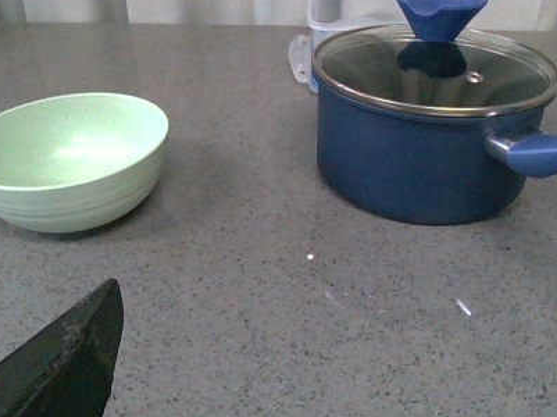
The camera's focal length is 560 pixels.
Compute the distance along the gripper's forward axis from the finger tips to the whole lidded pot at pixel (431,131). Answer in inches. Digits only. 9.0
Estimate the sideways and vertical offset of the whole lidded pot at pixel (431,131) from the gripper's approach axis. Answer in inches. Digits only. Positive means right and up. 2.9, -3.1
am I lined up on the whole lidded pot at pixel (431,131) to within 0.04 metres No
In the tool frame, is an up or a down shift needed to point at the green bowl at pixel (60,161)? down
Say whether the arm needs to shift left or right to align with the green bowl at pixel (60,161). left
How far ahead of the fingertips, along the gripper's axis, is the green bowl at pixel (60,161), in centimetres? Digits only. 29.5
